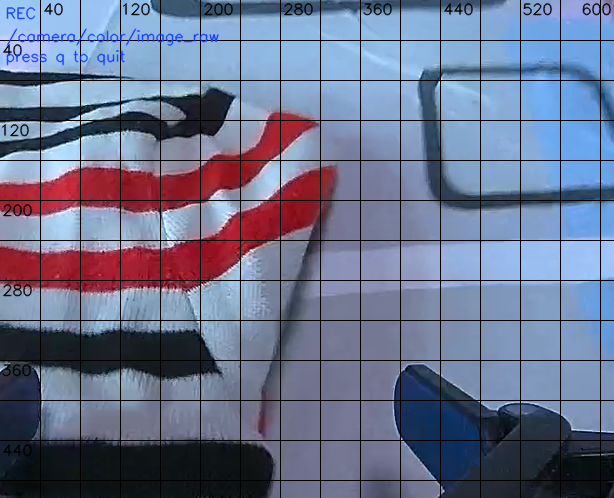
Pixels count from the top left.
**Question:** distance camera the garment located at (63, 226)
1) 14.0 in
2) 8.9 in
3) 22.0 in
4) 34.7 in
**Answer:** 2

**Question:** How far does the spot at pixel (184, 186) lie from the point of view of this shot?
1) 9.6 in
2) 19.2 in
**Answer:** 1

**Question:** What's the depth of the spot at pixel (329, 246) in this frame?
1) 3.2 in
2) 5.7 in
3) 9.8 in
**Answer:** 3

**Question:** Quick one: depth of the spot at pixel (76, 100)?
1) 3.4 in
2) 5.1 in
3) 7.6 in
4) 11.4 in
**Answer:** 4

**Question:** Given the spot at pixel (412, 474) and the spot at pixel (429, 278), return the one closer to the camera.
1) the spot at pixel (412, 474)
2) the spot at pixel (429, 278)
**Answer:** 1

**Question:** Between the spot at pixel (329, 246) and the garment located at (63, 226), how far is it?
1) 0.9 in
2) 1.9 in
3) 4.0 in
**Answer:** 3

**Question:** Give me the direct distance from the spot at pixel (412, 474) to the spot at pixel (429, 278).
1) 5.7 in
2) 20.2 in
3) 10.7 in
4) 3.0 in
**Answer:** 4

